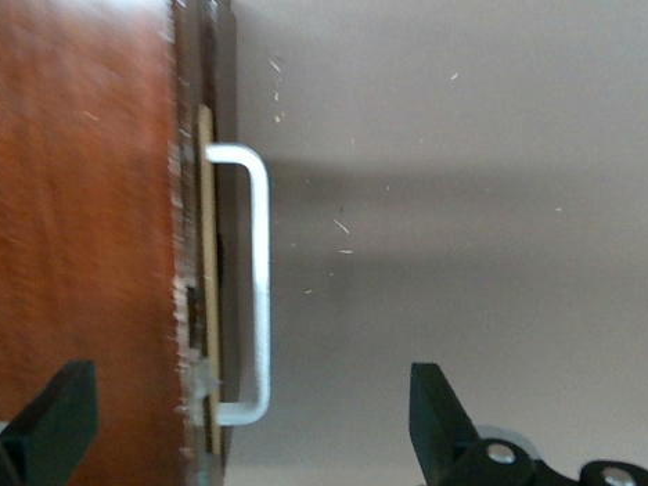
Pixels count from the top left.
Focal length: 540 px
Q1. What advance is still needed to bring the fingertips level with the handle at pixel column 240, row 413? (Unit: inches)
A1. approx. 5.2 inches

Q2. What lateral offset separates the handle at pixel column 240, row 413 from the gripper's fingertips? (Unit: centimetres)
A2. left: 1.4 centimetres

